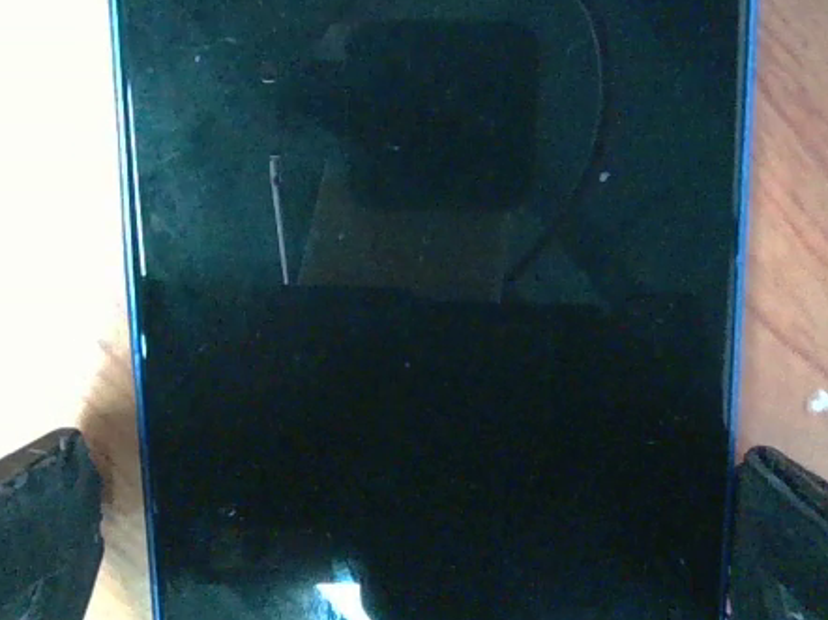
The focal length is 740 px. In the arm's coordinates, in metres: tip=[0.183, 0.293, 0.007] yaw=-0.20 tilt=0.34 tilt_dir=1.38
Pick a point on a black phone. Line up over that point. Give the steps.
Black phone: pixel (435, 81)
Going straight down, the gripper lands at: (415, 467)
Error right in the image ≈ 0.003 m
Error up in the image ≈ 0.050 m
Image right, in the arm's axes = (cos(yaw), sin(yaw)) = (cos(-0.20), sin(-0.20)) = (0.980, -0.199)
Image up, in the arm's axes = (-sin(yaw), cos(yaw)) = (0.199, 0.980)
Move = error right × image right + error up × image up = 0.003 × (0.980, -0.199) + 0.050 × (0.199, 0.980) = (0.013, 0.048) m
Goal = tip + move = (0.183, 0.293) + (0.013, 0.048) = (0.196, 0.341) m
Distance to move = √(0.013² + 0.048²) = 0.050 m
Already lined up (within 0.02 m)? 0.050 ≥ 0.02, so no
